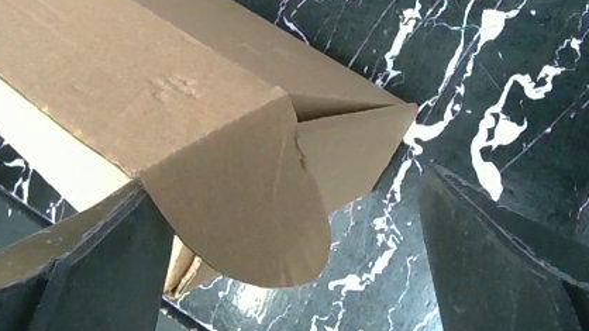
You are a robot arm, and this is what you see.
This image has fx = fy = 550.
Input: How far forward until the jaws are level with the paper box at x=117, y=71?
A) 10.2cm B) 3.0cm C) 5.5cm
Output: B) 3.0cm
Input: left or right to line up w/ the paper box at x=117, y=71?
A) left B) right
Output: A) left
